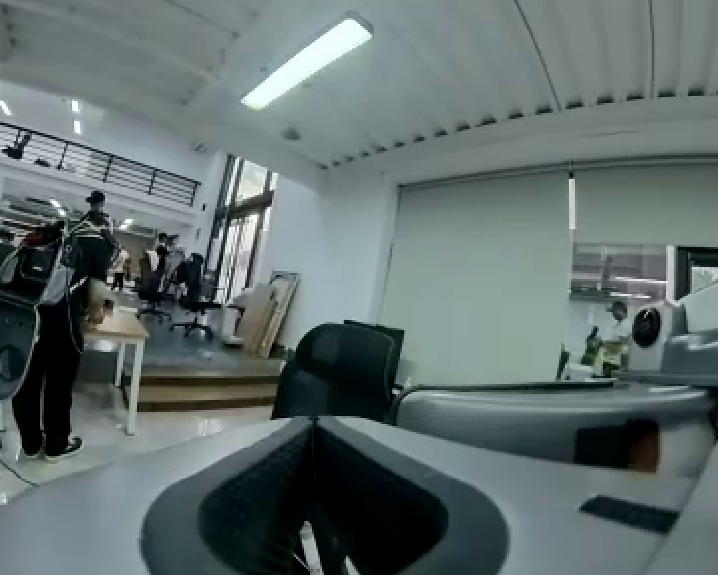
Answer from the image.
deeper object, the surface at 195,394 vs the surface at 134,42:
The surface at 195,394
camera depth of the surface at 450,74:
1.89 m
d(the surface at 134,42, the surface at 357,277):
3.01 m
